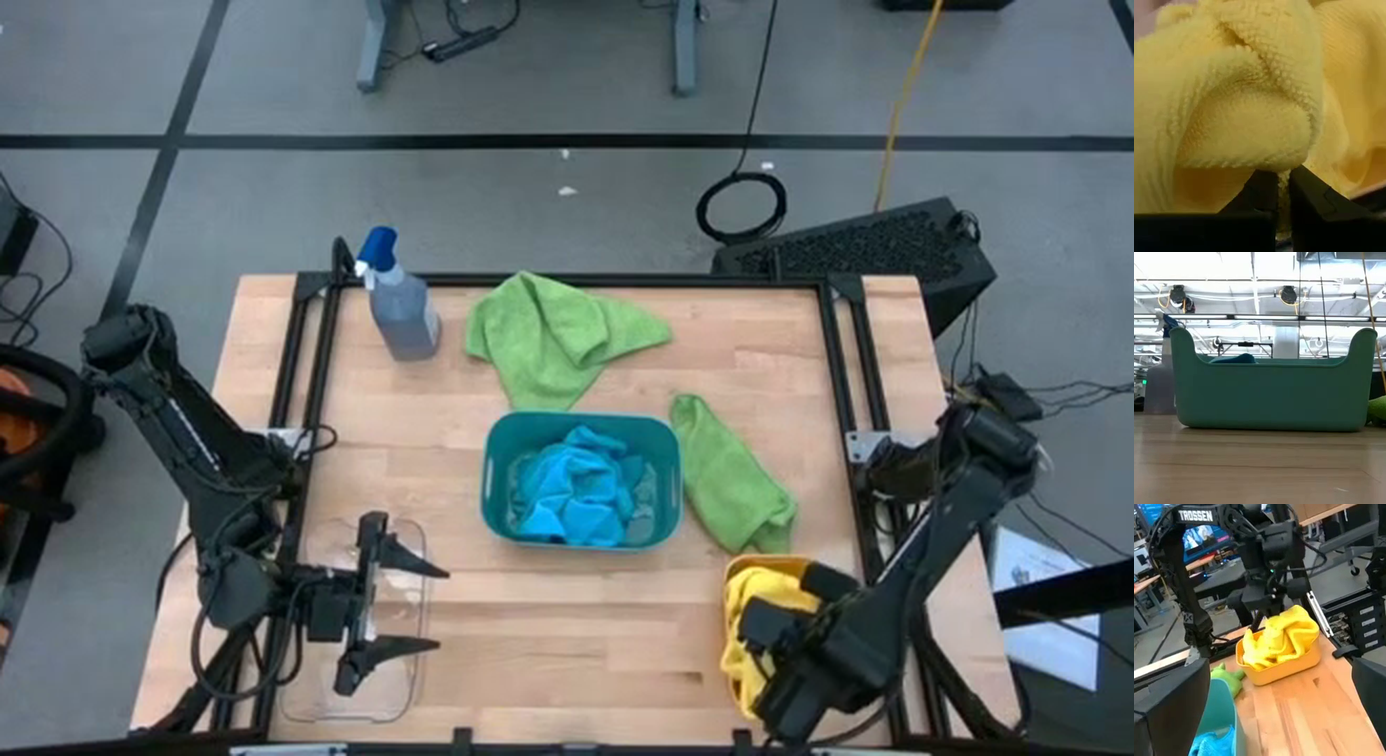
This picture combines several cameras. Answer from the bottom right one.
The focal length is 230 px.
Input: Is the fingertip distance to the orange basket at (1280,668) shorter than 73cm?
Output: yes
